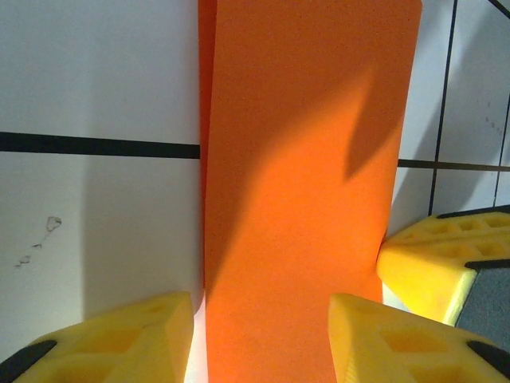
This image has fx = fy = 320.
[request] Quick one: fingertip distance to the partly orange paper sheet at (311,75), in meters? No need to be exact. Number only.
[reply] 0.08
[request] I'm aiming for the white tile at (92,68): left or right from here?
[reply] left
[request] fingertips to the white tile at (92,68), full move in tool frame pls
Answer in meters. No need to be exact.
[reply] 0.04 left, 0.07 up and 0.01 forward
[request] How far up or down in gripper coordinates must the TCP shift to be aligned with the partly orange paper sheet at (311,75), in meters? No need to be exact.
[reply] 0.06 up
